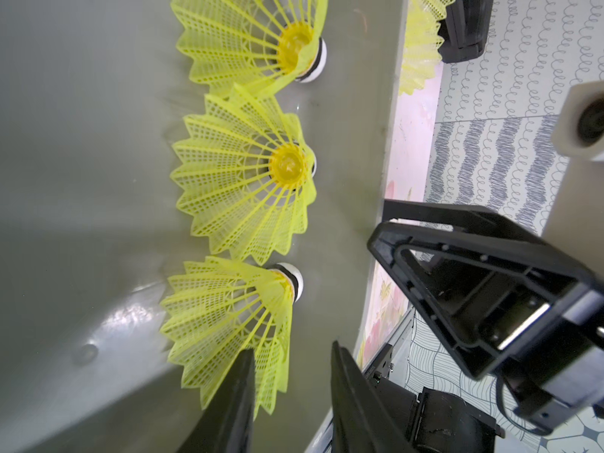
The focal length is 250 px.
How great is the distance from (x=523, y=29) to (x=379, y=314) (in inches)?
22.28

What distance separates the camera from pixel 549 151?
47.9 centimetres

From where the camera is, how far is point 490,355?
0.125 m

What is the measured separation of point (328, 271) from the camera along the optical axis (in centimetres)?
16.4

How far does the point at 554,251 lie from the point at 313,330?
4.99 inches

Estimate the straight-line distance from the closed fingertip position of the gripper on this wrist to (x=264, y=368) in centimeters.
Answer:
3.2

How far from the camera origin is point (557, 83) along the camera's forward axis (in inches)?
18.32

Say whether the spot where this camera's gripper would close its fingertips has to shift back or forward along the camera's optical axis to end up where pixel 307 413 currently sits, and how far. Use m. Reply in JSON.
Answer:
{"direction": "forward", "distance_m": 0.037}

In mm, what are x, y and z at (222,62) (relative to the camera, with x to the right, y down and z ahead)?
(-36, -69, 112)

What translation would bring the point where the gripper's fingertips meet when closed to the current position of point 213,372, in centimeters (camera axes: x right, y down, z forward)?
(-4.1, 1.9, 3.0)

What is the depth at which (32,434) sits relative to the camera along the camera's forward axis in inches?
3.32

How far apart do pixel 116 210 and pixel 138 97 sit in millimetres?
40

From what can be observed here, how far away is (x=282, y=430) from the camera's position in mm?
125

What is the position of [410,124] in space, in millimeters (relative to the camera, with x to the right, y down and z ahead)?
(161, -143, 381)

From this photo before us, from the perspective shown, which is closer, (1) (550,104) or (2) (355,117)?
(2) (355,117)

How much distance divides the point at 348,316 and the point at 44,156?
0.501 ft

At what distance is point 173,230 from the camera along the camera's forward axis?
0.366 ft

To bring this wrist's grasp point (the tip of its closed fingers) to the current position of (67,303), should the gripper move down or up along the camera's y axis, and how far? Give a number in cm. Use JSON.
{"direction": "up", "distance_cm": 2.3}

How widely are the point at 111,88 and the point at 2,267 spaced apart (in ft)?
0.201

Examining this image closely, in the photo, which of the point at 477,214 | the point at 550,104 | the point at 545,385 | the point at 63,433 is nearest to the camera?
the point at 63,433

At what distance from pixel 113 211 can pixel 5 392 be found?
0.197ft

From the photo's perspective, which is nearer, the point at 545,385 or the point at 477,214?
the point at 545,385

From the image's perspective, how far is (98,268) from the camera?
0.091m

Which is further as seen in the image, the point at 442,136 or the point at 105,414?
the point at 442,136

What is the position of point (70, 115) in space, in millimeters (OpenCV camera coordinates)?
(-74, -33, 77)

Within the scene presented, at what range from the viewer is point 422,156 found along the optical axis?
46.8cm

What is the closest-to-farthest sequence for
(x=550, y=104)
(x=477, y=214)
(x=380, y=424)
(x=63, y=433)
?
(x=380, y=424) < (x=63, y=433) < (x=477, y=214) < (x=550, y=104)
